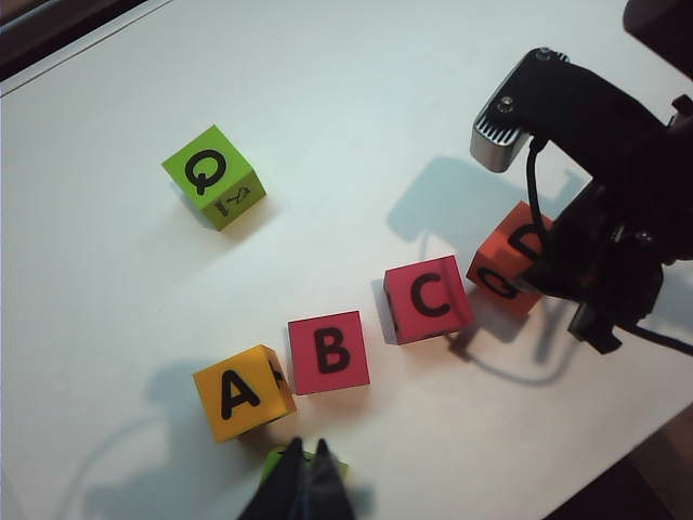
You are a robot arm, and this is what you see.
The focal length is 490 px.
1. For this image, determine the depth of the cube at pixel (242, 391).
33.2 centimeters.
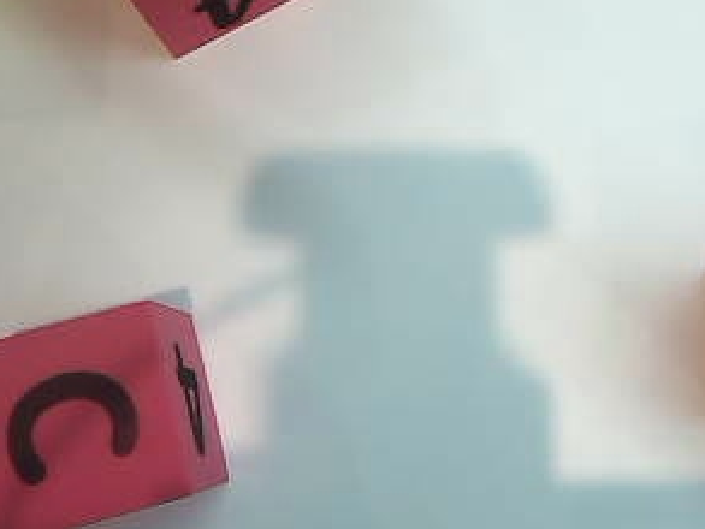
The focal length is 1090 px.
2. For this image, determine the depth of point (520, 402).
32.9 centimeters.
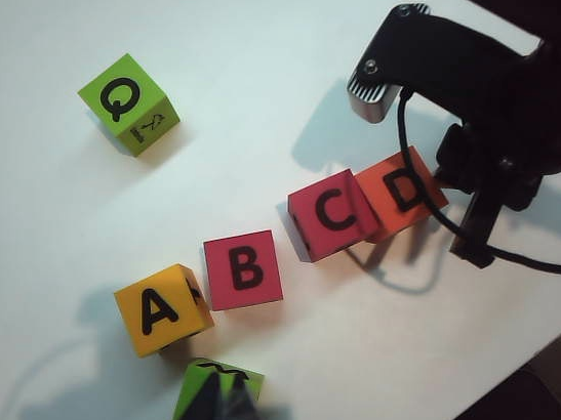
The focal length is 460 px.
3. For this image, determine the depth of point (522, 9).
17.1 centimeters.
